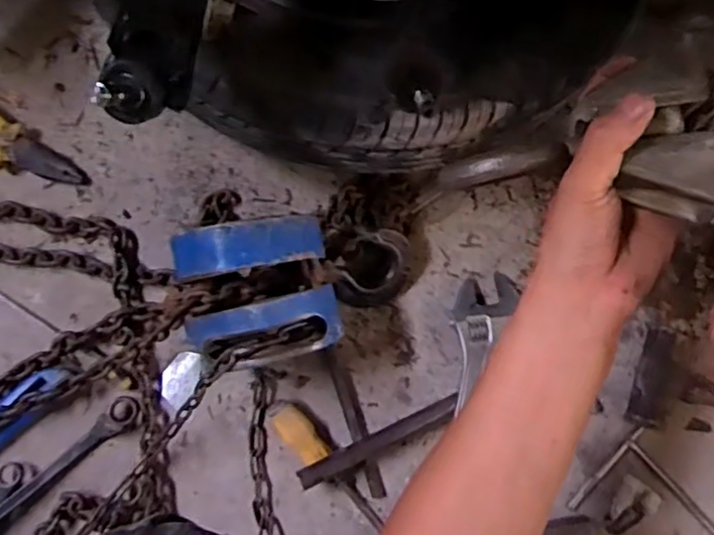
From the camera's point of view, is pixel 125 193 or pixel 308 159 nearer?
pixel 308 159

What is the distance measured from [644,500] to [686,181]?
18.86 inches

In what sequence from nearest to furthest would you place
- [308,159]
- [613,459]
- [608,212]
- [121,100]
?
[608,212]
[121,100]
[308,159]
[613,459]

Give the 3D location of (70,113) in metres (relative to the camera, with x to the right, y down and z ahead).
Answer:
(-0.313, -0.168, 0.716)

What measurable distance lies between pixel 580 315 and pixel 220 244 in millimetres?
316

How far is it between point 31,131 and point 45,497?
0.379 metres

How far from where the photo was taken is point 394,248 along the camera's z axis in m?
0.677

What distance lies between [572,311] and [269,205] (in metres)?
0.419

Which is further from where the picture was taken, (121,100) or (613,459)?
(613,459)

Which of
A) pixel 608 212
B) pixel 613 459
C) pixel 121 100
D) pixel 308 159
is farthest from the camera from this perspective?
pixel 613 459

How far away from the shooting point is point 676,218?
1.260 feet

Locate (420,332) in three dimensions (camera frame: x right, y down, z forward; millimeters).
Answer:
(70, 72, 708)

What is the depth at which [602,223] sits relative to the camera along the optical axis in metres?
0.350

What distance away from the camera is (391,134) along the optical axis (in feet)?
1.839

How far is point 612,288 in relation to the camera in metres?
0.363

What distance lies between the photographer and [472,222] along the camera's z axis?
72.5 centimetres

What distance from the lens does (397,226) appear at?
2.250 ft

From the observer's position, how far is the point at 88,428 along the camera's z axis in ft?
2.157

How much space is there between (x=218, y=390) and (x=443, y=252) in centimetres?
28.5

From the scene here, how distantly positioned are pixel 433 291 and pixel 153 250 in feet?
1.001

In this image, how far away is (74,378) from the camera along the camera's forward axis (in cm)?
64.6

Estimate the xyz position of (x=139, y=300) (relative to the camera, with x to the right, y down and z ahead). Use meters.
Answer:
(-0.228, 0.035, 0.683)

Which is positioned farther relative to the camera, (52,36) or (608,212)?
(52,36)
